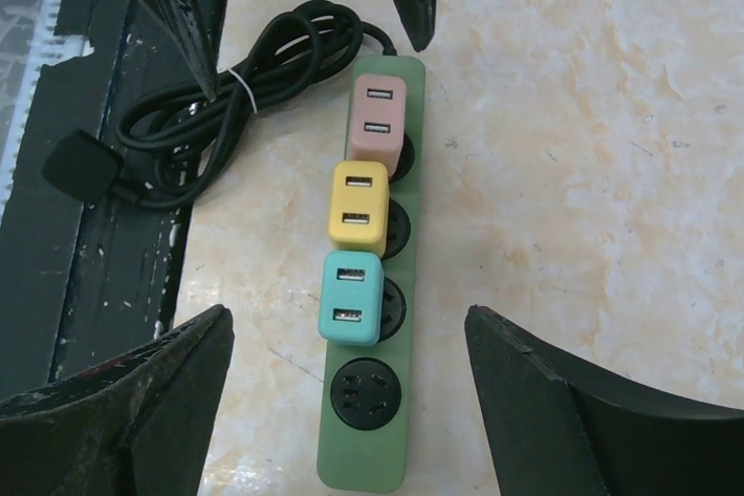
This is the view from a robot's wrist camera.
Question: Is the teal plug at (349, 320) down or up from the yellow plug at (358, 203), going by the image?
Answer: down

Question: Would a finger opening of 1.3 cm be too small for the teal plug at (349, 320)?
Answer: Yes

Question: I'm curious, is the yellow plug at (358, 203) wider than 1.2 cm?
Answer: Yes

